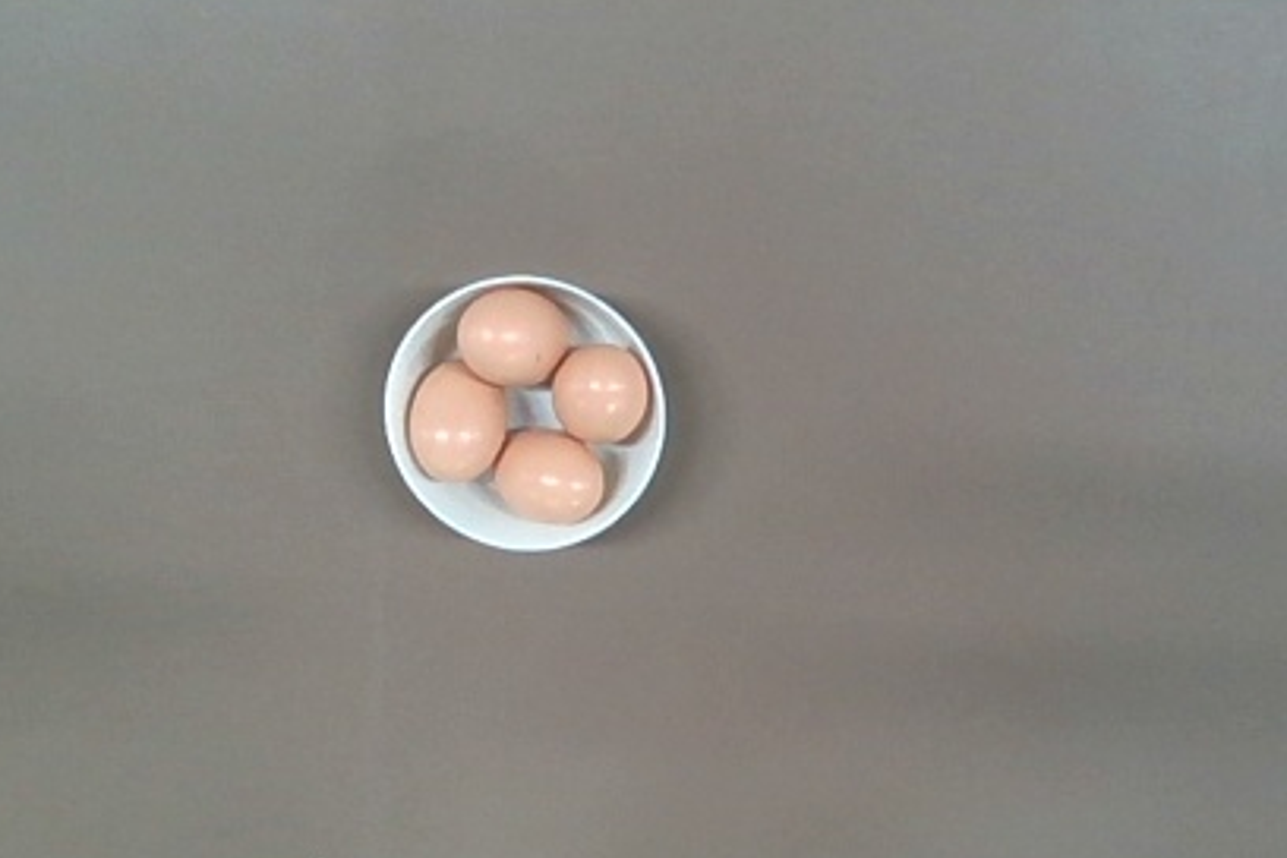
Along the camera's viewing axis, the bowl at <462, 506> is 54.0 cm out.
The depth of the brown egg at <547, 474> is 52.7 cm.
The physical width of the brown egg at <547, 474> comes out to 4.6 cm.
